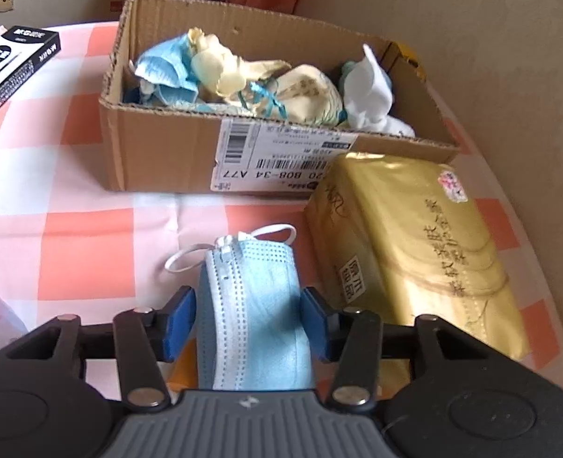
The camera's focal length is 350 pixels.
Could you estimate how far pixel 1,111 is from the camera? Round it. Roughly 20 centimetres from the viewpoint.
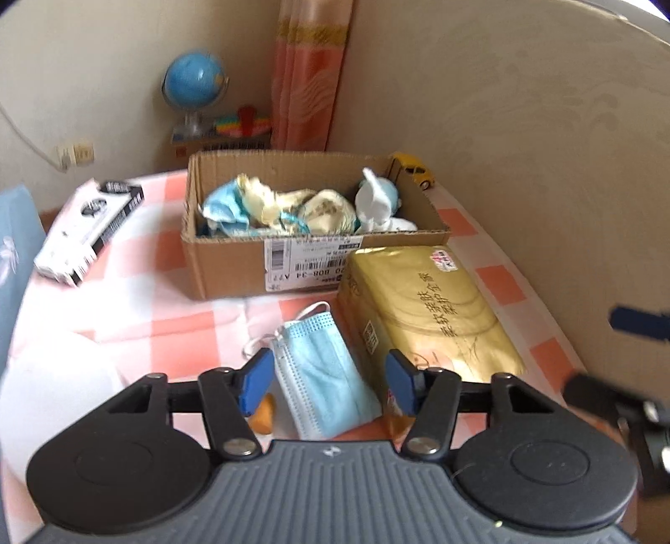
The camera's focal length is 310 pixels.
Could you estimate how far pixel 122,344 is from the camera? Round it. Roughly 21 centimetres from the viewpoint.
